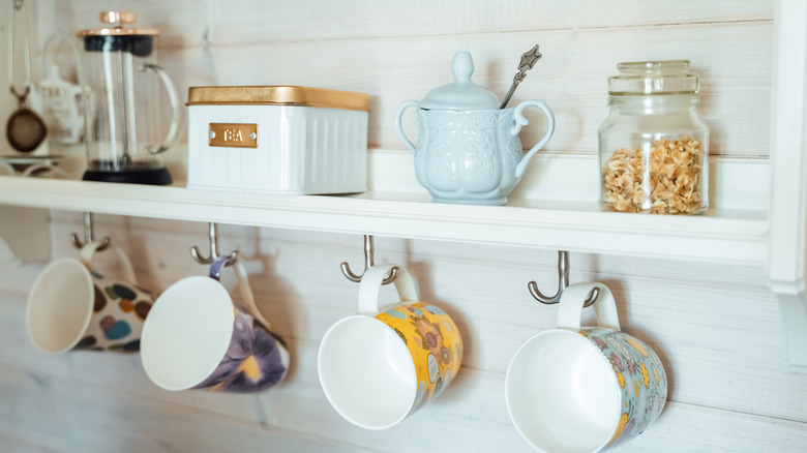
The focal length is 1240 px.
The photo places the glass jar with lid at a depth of 85.9 centimeters.
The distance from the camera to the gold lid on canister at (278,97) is 95.6 centimeters.
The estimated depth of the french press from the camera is 109.3 centimeters.
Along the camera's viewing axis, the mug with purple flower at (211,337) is 109.9 centimeters out.
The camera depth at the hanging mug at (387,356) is 102.6 centimeters.
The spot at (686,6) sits 91.1 centimeters from the camera.
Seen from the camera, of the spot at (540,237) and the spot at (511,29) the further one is the spot at (511,29).
